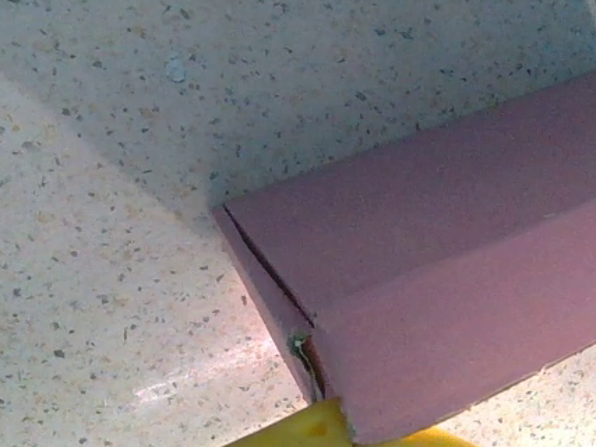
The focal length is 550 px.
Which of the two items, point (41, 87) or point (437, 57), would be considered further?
point (437, 57)

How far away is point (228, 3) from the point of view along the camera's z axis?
20.1 centimetres

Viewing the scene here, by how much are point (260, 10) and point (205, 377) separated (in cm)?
15.0

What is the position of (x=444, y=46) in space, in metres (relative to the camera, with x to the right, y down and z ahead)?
(0.062, -0.074, 0.225)

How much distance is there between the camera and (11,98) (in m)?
0.19

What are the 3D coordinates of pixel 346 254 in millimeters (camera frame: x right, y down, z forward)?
(10, 7, 113)

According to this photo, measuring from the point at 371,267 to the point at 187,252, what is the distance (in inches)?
5.13

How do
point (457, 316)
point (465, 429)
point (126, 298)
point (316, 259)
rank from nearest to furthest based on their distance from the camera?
point (457, 316)
point (316, 259)
point (126, 298)
point (465, 429)

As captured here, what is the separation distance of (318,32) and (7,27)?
106 mm

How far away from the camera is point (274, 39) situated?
0.21 meters

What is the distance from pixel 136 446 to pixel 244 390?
5.0 centimetres

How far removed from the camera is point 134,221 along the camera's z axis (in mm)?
212

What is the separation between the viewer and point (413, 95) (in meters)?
0.23

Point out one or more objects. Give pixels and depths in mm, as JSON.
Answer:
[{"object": "speckled table", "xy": [69, 179], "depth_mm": 203}, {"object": "paper box", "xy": [515, 235], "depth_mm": 96}]

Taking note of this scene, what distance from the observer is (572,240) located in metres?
0.09

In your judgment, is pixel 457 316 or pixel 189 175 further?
pixel 189 175

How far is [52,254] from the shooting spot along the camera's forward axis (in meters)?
0.21

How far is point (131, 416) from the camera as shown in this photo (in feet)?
0.76
